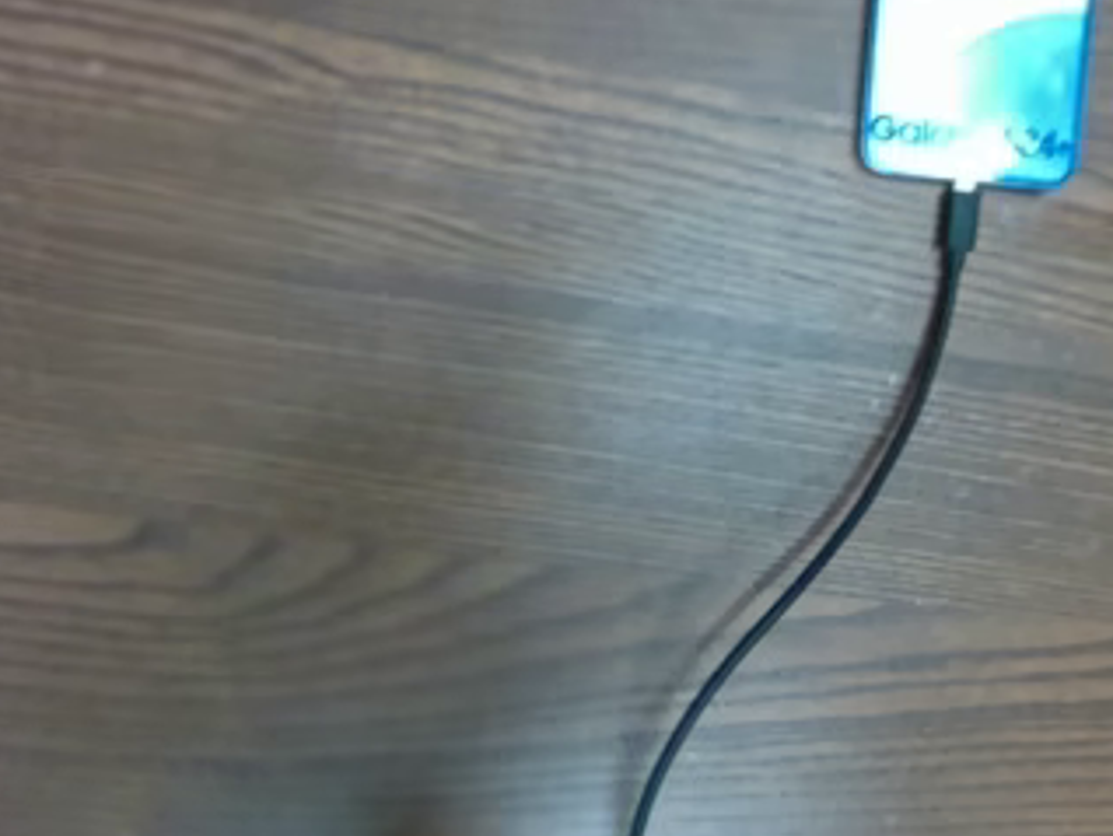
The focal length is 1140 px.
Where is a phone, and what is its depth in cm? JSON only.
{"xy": [985, 8], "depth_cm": 37.3}
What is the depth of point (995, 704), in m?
0.425
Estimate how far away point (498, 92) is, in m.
0.365
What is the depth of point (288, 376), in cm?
37.0
